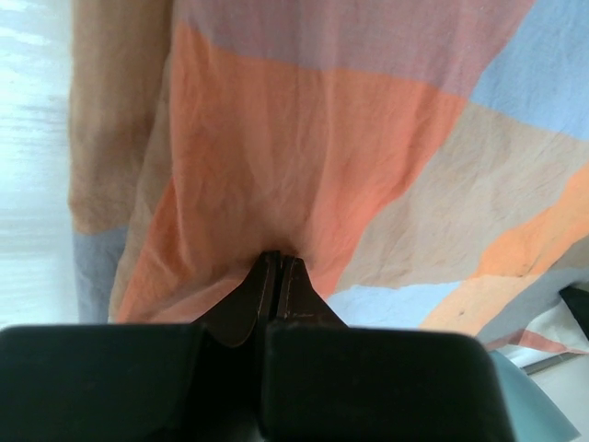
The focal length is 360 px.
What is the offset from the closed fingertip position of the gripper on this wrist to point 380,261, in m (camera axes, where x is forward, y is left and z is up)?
(0.029, -0.048, -0.002)

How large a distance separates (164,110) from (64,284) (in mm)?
72

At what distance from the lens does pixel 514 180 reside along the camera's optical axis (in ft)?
0.557

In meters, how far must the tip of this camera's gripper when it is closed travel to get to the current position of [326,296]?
0.042

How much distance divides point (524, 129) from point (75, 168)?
161mm

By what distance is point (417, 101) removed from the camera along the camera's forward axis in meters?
0.114

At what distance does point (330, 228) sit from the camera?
0.141m

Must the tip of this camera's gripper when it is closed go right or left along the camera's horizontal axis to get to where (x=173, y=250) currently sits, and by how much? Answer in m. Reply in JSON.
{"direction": "left", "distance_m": 0.031}

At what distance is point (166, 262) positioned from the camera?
11.2 cm

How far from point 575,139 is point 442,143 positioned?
81 millimetres

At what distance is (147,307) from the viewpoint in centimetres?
12.2

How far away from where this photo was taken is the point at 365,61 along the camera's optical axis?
0.319 feet

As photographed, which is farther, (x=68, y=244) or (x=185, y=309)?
(x=185, y=309)

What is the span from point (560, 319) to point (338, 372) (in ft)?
1.415

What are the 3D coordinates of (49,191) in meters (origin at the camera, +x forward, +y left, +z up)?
(0.094, 0.064, 0.009)

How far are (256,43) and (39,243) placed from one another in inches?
3.27

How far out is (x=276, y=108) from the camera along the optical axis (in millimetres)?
97

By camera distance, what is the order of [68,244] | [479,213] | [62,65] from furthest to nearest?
1. [479,213]
2. [68,244]
3. [62,65]

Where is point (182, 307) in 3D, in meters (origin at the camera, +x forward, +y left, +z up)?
(0.129, 0.040, -0.030)

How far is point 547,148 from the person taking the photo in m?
0.161

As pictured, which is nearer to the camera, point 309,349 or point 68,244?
point 309,349

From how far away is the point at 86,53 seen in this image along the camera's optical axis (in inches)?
2.90

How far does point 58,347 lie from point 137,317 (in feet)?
0.320

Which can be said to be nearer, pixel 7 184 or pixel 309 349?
pixel 309 349

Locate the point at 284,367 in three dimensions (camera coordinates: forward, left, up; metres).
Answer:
(0.033, 0.001, -0.013)

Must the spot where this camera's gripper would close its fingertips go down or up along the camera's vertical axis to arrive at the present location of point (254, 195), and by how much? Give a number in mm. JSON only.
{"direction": "up", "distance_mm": 26}

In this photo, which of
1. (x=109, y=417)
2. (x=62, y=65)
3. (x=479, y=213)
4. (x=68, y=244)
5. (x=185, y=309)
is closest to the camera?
(x=109, y=417)
